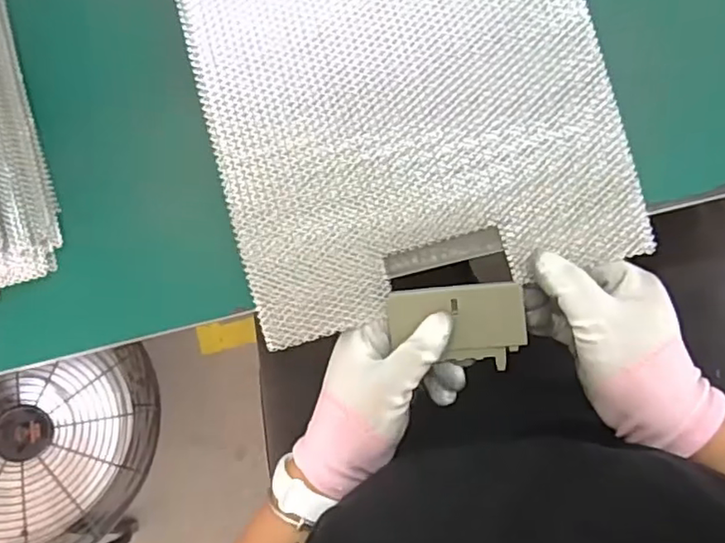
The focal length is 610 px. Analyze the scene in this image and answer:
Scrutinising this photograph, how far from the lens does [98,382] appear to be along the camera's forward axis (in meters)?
0.978

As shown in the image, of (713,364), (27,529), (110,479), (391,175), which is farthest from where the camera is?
(110,479)

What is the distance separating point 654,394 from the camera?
34.5 cm

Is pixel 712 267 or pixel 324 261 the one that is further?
pixel 712 267

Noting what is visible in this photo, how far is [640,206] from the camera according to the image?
37.4cm

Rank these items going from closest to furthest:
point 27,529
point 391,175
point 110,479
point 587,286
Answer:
point 587,286
point 391,175
point 27,529
point 110,479

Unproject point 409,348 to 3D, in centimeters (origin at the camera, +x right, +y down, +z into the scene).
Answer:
(2.9, 4.9, 38.2)

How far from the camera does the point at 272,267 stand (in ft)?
1.270

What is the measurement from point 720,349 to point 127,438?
2.889 ft

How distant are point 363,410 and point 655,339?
0.176 meters

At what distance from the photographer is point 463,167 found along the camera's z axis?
38.8 centimetres

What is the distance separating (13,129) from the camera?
414 millimetres

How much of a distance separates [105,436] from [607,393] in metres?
0.861

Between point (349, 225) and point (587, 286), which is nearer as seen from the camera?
point (587, 286)

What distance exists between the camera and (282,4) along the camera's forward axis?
0.399m

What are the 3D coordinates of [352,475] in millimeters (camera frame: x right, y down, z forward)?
(-6, 127, 380)

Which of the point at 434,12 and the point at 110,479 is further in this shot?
the point at 110,479

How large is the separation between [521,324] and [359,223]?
122 mm

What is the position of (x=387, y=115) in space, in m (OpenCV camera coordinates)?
(0.016, -0.100, 0.392)

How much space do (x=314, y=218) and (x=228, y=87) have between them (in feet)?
0.327

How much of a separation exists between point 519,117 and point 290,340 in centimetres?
20.4

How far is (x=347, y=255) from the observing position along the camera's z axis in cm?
39.3

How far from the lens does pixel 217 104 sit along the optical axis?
0.387m
